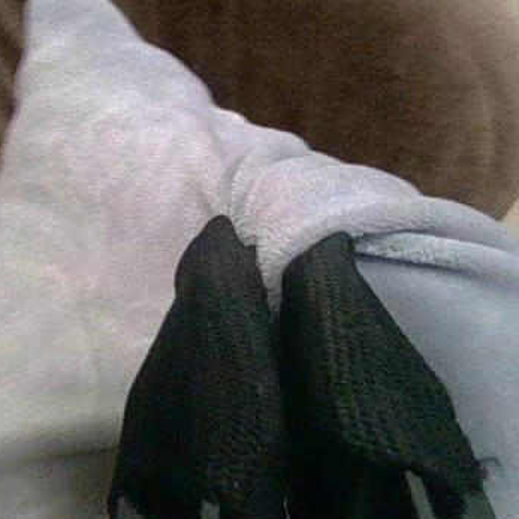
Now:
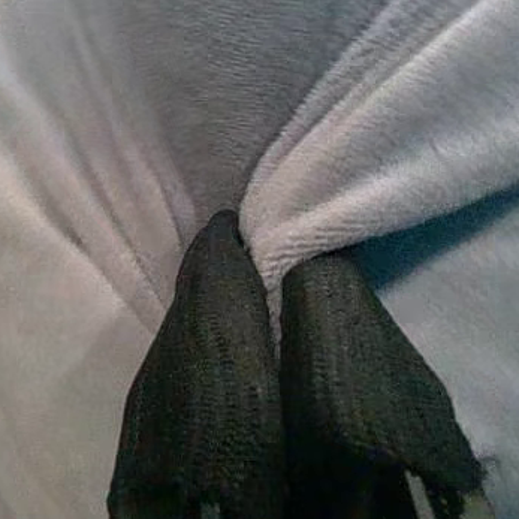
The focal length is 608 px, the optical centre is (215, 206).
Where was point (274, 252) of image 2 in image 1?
moved
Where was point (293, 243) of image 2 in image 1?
moved
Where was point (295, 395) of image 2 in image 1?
on the gripper
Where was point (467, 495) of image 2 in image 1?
on the gripper
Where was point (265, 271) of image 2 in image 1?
moved
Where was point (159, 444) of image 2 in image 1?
on the gripper
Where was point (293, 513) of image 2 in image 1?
on the gripper
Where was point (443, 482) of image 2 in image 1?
on the gripper
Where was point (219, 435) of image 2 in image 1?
on the gripper
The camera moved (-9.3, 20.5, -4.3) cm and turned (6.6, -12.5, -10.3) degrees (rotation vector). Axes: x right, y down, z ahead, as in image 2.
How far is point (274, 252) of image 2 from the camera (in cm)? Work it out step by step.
Same point in image 1: it moved, so can't triangulate
Depth ≈ 8.4 cm
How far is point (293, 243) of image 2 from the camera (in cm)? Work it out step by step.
Same point in image 1: it moved, so can't triangulate
Depth ≈ 8.3 cm
